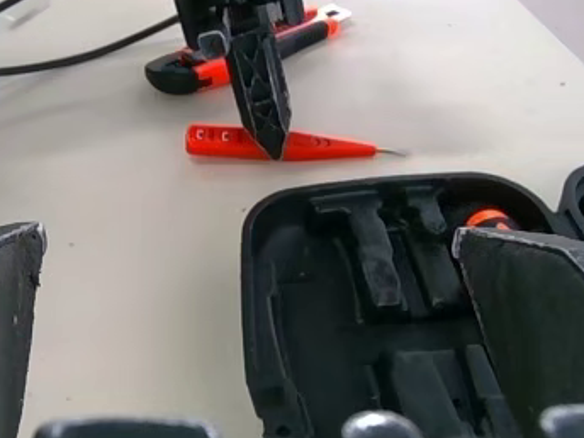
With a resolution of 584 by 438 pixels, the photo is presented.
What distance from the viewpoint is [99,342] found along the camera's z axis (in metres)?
0.28

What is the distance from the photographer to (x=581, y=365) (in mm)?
76

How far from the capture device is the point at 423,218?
1.037 ft

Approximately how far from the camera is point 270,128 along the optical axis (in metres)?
0.35

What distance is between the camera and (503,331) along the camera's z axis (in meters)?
0.09

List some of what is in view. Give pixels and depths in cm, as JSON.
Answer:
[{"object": "utility knife", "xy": [177, 73], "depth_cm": 40.6}]

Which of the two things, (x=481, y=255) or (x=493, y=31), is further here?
(x=493, y=31)

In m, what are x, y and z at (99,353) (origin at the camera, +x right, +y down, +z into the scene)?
(-0.082, 0.057, 0.278)

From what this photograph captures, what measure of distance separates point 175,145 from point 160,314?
12.0 cm

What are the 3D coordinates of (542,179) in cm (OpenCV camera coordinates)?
(13.3, -2.1, 37.8)

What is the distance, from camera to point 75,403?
261mm

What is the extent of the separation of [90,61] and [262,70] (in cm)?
15.7

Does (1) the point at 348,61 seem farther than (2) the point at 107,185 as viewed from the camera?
Yes

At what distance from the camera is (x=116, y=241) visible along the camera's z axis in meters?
0.32

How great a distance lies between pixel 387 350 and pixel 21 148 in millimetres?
235

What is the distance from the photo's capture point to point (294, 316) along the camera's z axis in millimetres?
286

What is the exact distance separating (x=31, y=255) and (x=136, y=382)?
187mm

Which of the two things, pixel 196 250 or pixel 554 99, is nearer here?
pixel 196 250
